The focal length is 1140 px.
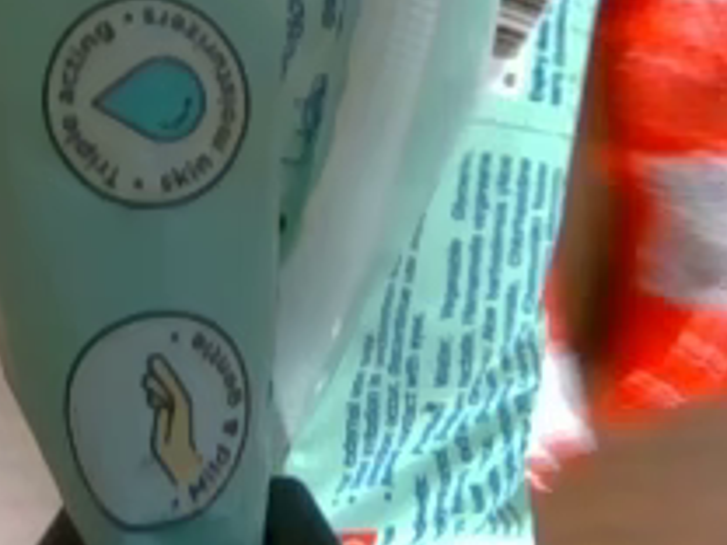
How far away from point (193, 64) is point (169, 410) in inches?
0.96

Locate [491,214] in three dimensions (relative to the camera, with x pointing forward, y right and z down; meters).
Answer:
(0.147, 0.015, -0.008)

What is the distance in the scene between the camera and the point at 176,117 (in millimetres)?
79

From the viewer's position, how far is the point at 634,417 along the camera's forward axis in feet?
0.91

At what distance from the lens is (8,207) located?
0.259 feet

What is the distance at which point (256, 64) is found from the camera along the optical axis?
0.08 m

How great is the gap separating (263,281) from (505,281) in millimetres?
73

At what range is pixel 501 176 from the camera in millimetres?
147

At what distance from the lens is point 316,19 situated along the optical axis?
0.09m

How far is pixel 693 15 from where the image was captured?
22.1cm

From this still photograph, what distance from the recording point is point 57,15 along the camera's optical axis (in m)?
0.08

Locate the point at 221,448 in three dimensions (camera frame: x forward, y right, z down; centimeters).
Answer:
(8.0, -1.0, 1.2)

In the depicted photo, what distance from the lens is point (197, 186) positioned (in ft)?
0.26

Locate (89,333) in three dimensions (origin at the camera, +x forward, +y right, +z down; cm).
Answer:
(7.8, -1.9, 0.4)
